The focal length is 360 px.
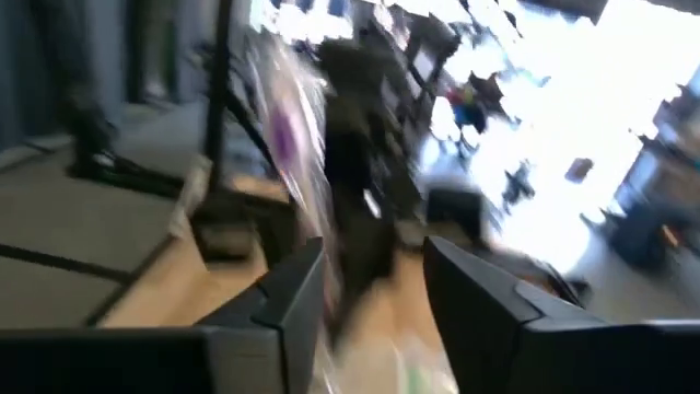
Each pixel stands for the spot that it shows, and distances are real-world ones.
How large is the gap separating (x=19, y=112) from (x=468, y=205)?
9.810 ft

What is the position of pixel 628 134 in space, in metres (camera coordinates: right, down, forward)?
(2.773, -0.591, 3.493)

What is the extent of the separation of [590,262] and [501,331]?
338.3cm

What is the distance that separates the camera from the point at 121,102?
3.242 metres

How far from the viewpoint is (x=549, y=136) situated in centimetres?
376.7

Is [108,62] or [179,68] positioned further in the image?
[179,68]

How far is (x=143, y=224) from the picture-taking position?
2024mm

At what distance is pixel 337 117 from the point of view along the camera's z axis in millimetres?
204

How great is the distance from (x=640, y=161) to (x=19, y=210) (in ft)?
15.625

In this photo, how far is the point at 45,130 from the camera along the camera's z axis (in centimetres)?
247.7

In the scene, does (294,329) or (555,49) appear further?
(555,49)

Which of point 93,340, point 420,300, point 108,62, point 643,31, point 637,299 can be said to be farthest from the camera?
point 643,31

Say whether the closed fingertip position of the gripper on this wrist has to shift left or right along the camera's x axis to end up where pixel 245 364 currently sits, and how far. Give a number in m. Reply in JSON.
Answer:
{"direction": "left", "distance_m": 0.024}

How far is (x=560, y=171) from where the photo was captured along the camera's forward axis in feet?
12.396

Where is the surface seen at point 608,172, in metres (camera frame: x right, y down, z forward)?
(2.665, -0.220, 3.614)

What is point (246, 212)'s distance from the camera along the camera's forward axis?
240mm

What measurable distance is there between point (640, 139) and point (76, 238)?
4558 millimetres

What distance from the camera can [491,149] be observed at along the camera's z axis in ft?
13.091

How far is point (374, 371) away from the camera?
38.2cm

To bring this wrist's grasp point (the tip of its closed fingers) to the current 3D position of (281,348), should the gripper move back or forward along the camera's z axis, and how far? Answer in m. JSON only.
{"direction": "back", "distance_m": 0.046}

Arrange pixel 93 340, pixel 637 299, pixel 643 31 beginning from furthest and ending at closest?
pixel 643 31
pixel 637 299
pixel 93 340

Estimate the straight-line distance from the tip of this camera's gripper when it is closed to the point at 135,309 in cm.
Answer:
45.5

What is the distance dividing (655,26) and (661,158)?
1226 mm

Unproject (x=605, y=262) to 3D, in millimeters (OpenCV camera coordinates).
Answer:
(2096, 555, 2877)

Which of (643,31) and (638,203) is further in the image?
(643,31)

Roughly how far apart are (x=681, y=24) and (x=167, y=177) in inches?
176.28

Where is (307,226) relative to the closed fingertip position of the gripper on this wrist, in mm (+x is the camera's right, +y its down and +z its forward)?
(-33, -1, 91)
